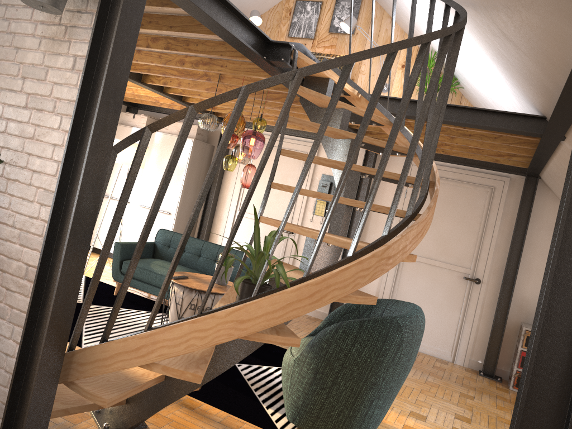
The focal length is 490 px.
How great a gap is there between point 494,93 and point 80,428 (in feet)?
13.8

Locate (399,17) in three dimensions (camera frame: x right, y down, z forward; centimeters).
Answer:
(138, -214, 602)

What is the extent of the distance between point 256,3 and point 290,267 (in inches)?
210

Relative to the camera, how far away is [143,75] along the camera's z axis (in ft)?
18.1

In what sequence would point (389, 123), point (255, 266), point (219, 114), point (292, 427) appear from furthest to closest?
point (219, 114), point (389, 123), point (292, 427), point (255, 266)

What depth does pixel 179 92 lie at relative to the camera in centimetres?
579

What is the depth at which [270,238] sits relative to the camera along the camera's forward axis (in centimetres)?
226

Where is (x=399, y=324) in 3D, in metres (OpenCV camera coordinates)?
(0.71, 0.82, 3.08)

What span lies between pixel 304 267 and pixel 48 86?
1606mm

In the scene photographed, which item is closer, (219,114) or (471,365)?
(471,365)

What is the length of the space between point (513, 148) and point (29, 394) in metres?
4.35

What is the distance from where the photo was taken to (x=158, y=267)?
17.5ft

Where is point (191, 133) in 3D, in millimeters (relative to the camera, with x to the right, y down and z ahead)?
(-1352, -865, 7110)

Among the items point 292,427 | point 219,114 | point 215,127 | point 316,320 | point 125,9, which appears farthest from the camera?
point 219,114

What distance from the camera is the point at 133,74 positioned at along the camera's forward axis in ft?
17.7

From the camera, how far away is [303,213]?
6.83m

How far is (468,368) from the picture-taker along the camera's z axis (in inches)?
229

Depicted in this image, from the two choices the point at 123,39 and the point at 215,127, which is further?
the point at 215,127

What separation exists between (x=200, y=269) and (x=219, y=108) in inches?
84.6

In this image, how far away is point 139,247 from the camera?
2274 millimetres

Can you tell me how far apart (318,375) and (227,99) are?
6.18 feet

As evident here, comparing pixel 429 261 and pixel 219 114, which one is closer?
pixel 429 261

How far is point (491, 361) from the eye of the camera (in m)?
5.70
